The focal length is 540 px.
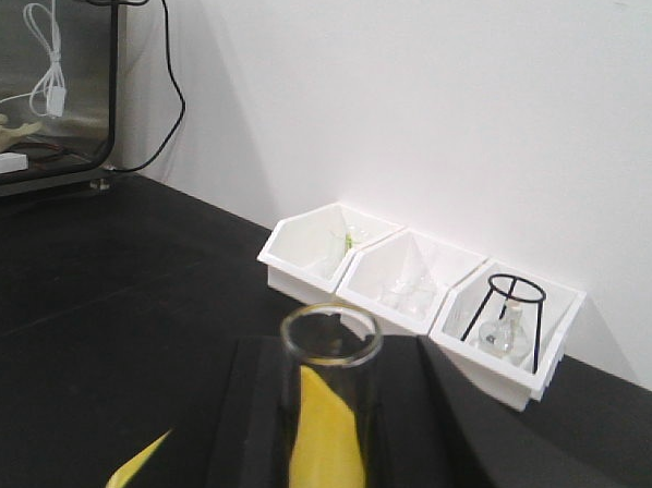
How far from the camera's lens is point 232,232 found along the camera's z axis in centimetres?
114.0

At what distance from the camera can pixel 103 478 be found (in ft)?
1.743

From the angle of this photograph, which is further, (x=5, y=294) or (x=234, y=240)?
(x=234, y=240)

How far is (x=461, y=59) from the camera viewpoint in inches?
34.70

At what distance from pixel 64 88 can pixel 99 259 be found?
0.410m

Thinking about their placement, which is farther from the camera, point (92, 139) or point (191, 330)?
point (92, 139)

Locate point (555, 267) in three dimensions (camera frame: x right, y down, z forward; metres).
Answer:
(0.372, 0.038, 0.878)

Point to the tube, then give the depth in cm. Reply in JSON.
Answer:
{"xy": [327, 412], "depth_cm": 9.6}

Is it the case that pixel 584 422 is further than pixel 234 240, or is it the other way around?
pixel 234 240

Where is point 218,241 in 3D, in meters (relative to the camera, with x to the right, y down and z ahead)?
(-0.218, -0.005, 1.088)

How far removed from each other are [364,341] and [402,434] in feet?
0.075

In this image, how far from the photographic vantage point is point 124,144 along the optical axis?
1.374 m

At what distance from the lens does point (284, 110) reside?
1097 mm

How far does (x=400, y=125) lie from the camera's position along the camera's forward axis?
38.02 inches

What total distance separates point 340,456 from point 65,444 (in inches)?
22.19

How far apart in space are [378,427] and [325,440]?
0.038 feet

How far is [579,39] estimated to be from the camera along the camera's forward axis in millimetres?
786

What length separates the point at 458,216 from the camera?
947 millimetres
